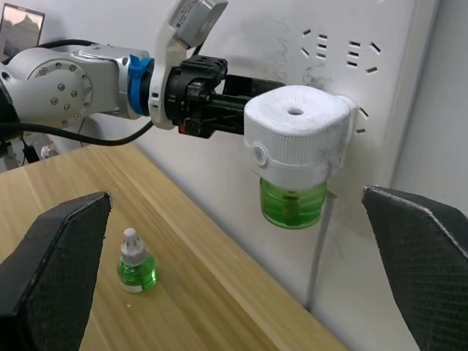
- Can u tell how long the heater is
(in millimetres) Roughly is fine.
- approx. 94 millimeters
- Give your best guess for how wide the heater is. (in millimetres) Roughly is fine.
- approx. 63 millimeters
